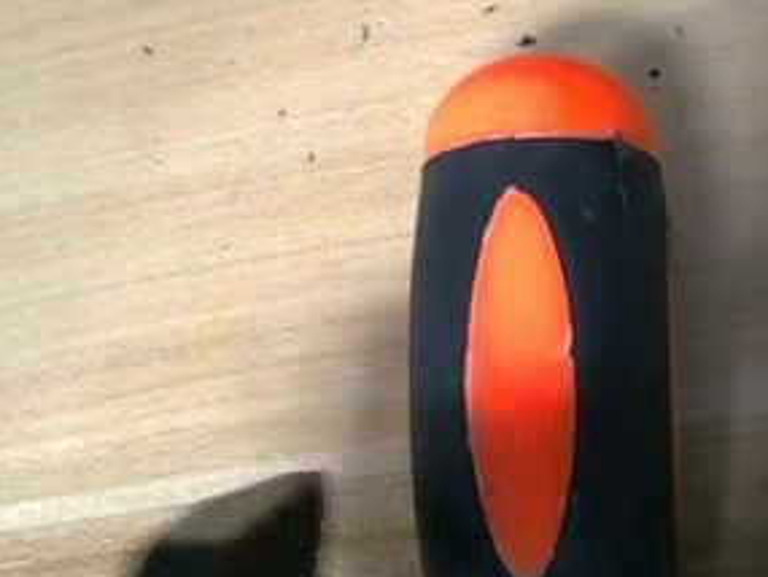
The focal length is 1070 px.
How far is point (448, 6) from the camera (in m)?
0.129
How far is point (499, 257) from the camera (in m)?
0.100
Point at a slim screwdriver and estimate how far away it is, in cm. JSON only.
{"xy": [545, 572], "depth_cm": 9.3}
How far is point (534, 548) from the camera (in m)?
0.094
